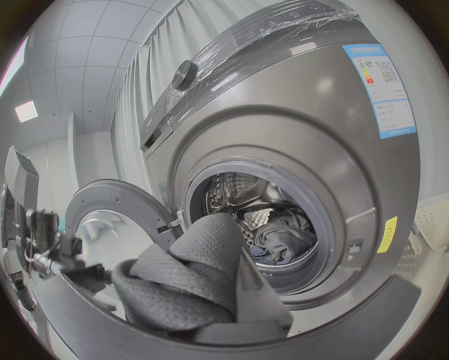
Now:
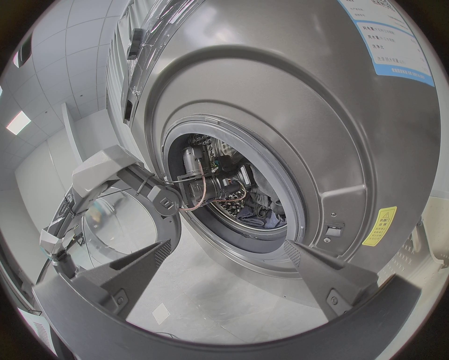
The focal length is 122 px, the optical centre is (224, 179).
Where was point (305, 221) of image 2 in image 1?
[334, 245]
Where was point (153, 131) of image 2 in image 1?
[179, 164]
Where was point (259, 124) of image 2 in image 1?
[304, 170]
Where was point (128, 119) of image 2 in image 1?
[148, 146]
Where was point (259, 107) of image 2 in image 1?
[306, 158]
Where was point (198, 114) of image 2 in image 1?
[247, 156]
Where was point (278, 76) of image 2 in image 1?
[323, 138]
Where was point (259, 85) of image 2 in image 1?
[309, 143]
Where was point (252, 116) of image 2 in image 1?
[299, 164]
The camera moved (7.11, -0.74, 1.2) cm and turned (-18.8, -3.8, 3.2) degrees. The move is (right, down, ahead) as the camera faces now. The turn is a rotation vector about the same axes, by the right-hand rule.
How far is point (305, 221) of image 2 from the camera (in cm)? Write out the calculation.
Same point in image 1: (334, 245)
Lens distortion: too large to triangulate
Depth ≈ 11.4 cm
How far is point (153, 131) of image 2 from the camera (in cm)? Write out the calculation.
Same point in image 1: (179, 164)
Lens distortion: too large to triangulate
Depth ≈ 23.7 cm
